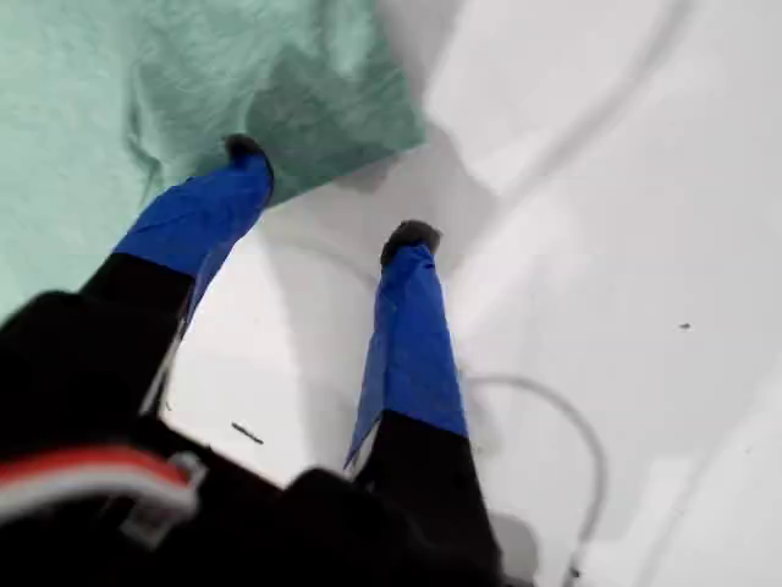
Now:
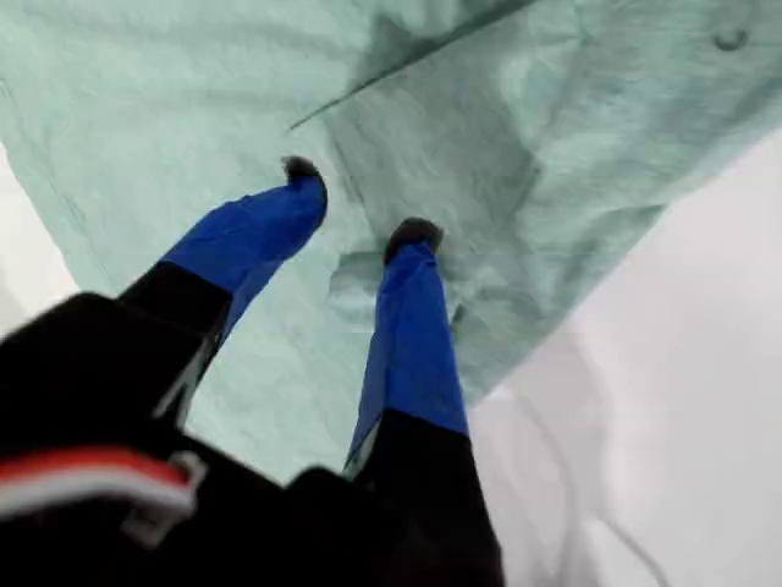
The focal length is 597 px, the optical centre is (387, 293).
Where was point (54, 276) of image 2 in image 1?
out of view
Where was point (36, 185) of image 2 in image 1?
out of view
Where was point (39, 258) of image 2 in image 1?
out of view
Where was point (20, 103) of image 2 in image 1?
out of view
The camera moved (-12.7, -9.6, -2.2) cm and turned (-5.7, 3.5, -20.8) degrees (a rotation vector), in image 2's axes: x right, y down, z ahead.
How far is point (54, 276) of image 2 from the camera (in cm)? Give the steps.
In image 1: out of view, so can't triangulate
Estimated depth ≈ 45.4 cm
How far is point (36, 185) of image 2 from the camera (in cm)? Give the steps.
In image 1: out of view, so can't triangulate
Estimated depth ≈ 40.8 cm
